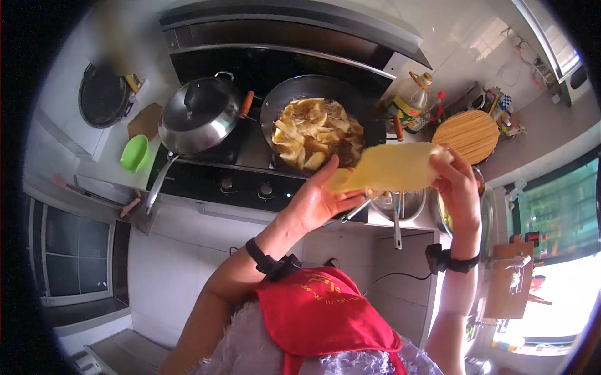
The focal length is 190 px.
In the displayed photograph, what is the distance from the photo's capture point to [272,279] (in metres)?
0.311

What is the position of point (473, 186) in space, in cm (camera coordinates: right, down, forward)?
(23.5, -1.4, 22.1)

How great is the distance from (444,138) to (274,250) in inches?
33.35

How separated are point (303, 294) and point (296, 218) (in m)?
0.140

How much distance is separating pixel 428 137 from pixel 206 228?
5.082 ft

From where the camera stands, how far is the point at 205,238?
125.2 centimetres

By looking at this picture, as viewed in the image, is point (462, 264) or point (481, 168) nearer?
point (462, 264)

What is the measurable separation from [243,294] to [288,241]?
0.120 metres

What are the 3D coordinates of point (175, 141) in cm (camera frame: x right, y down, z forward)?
(-44.1, -17.1, 46.7)

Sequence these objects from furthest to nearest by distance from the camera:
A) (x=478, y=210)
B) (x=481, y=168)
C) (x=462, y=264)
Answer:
(x=481, y=168), (x=462, y=264), (x=478, y=210)

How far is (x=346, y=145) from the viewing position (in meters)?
0.645

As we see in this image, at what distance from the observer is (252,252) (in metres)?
0.312

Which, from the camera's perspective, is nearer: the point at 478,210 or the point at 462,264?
the point at 478,210

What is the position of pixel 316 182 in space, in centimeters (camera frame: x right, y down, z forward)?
(-0.1, -2.2, 31.7)

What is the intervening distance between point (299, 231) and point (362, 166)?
0.156 meters

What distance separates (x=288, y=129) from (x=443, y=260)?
0.575 metres

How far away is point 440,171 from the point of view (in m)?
0.249

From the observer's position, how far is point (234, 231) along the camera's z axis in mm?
1323

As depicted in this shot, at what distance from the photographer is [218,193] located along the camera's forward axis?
2.051 feet

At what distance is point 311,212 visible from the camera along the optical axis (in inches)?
12.81

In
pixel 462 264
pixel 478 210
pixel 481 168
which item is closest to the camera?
pixel 478 210

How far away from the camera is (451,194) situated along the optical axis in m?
0.249
